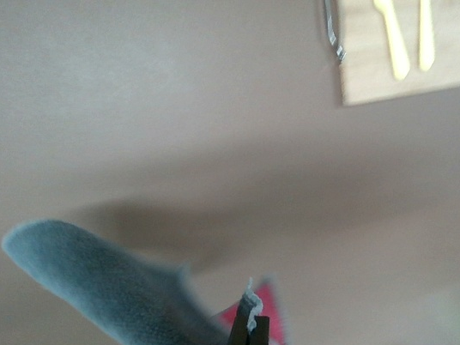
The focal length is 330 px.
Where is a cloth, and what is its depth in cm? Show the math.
Location: (106, 287)
Endpoints: (92, 322), (138, 258)
Apparent size = sqrt((138 - 92)^2 + (322 - 258)^2) = 79 px
Physical size ≈ 5.0 cm
Distance = focal length * physical size / apparent size = 330 * 5.0 / 79 = 20.9 cm
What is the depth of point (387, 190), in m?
0.561
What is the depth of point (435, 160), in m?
0.578
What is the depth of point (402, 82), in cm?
50.9
